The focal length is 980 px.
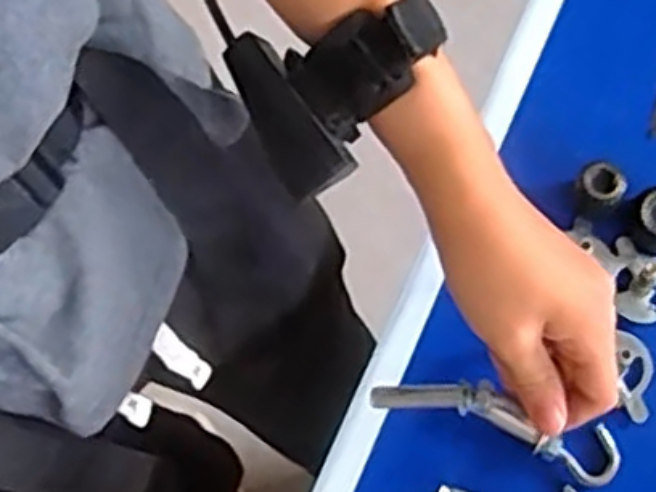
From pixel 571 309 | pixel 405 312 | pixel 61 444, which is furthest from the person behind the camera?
pixel 405 312

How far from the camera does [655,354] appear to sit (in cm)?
54.9

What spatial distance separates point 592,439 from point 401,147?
0.758ft

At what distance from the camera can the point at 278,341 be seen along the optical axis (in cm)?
66.7

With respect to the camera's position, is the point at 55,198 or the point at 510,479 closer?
the point at 55,198

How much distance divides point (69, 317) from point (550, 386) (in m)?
0.20

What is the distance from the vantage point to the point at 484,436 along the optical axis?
20.98 inches

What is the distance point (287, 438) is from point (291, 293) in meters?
0.35

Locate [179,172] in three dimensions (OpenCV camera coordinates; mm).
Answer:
(-65, -33, 457)

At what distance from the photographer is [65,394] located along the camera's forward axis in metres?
0.41

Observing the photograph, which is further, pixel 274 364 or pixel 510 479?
pixel 274 364

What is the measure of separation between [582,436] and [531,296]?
17.8 centimetres

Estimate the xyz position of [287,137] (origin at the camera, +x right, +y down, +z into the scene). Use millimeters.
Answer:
(-16, -45, 419)

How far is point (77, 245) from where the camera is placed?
41.0 cm

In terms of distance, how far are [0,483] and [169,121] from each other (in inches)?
6.64

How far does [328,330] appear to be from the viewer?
2.429ft

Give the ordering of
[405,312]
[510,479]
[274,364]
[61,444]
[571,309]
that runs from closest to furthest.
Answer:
[571,309] → [61,444] → [510,479] → [405,312] → [274,364]

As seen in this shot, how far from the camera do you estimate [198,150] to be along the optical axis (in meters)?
0.46

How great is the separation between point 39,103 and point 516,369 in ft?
0.69

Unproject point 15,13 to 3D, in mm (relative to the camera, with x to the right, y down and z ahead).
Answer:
(-80, -60, 271)

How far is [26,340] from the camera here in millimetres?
400

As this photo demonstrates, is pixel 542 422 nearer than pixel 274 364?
Yes

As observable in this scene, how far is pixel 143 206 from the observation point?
445 millimetres
